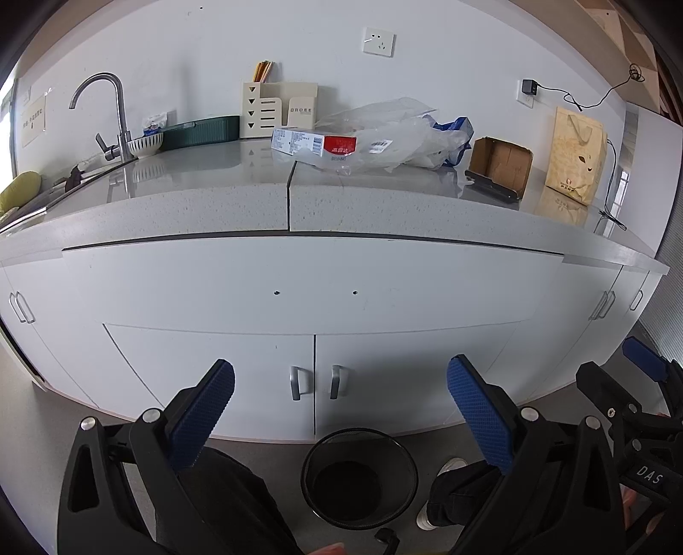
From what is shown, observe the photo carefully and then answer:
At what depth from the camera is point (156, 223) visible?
0.740 feet

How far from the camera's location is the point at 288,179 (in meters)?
0.238

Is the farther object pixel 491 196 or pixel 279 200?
pixel 491 196

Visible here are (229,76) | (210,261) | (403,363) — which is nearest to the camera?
(210,261)

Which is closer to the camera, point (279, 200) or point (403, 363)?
point (279, 200)

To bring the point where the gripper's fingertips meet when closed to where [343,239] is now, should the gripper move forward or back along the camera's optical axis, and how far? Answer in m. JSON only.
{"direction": "forward", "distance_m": 0.140}

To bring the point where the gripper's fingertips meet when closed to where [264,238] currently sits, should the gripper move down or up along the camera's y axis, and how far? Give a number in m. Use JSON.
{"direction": "up", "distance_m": 0.083}

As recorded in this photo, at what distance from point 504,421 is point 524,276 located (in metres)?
0.361

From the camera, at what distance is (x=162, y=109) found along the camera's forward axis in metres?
0.554

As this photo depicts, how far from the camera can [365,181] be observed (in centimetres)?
25.3

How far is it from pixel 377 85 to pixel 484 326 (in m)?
0.724

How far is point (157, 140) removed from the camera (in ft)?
1.659

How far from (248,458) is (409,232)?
808mm

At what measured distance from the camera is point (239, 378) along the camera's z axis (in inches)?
17.34

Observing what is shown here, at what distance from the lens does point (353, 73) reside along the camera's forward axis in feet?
1.942

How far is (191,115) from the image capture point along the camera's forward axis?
0.594m

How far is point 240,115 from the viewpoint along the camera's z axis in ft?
1.848

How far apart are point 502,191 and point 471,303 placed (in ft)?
0.558

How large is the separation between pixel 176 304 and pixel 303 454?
2.139ft

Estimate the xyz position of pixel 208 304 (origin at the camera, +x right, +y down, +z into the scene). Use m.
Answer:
(-0.173, 0.024, 0.312)

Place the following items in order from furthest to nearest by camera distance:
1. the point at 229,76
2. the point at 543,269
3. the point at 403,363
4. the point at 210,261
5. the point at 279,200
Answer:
the point at 229,76
the point at 403,363
the point at 543,269
the point at 210,261
the point at 279,200

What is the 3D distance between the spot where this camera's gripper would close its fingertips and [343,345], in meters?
0.280

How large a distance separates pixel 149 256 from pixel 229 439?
0.710 m

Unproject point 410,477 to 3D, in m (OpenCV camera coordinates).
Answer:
(0.159, 0.439, 0.473)

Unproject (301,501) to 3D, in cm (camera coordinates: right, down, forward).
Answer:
(-11.8, 63.4, 57.6)

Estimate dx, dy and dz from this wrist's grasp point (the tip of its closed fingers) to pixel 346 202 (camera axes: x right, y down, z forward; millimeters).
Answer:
(5, -114, 111)

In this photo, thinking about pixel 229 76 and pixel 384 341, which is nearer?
pixel 384 341
